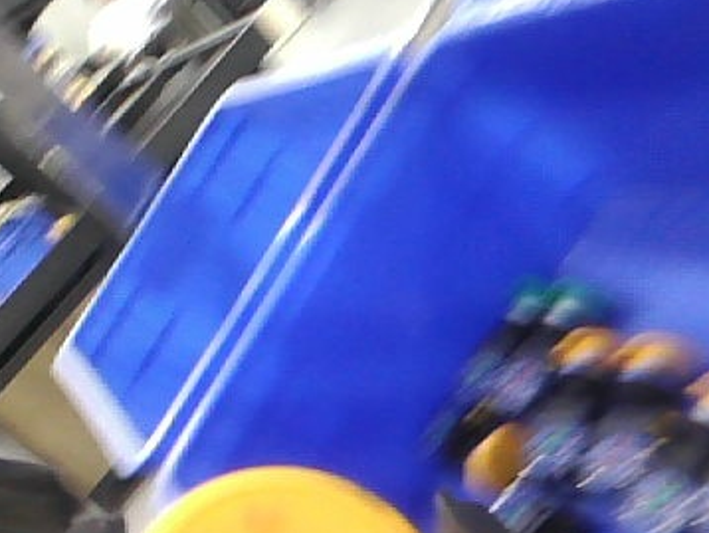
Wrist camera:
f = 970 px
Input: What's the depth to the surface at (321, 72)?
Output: Close to 770 mm.
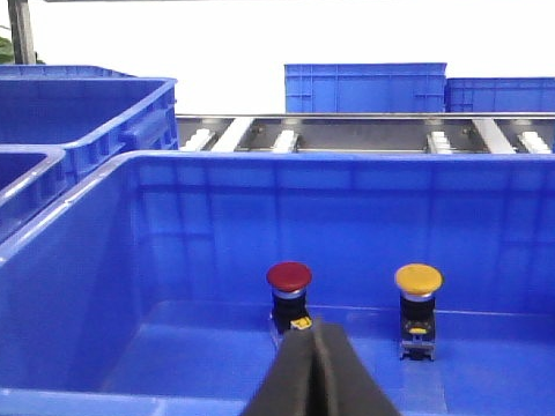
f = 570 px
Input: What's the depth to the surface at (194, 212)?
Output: Close to 540 mm.
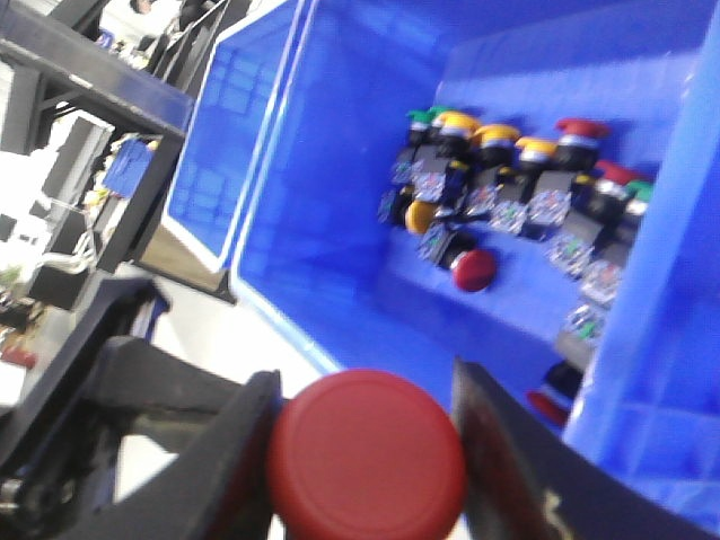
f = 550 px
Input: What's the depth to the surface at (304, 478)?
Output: Close to 96 mm.
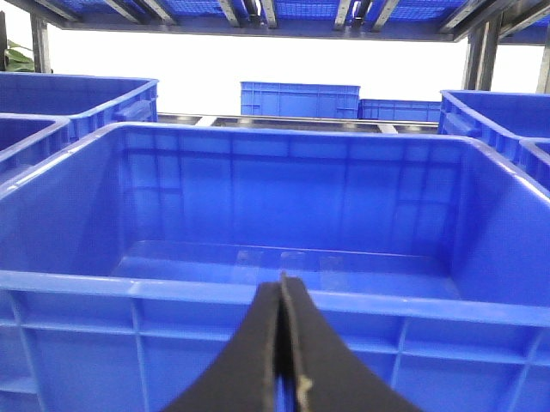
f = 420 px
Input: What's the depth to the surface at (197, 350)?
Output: Close to 228 mm.
